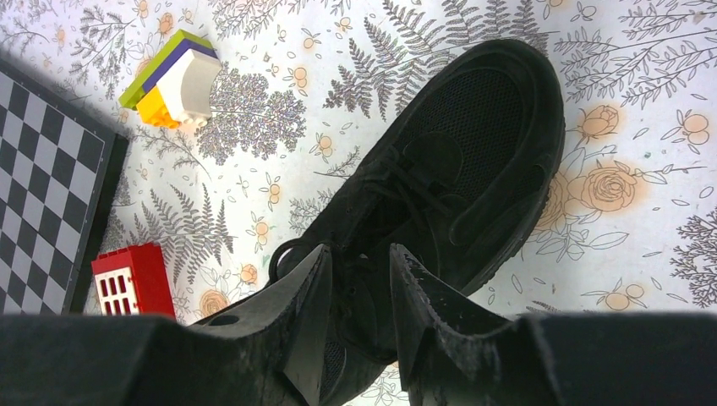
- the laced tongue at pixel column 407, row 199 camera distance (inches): 7.1
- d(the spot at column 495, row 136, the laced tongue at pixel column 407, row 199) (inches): 2.0
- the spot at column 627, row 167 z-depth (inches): 8.2
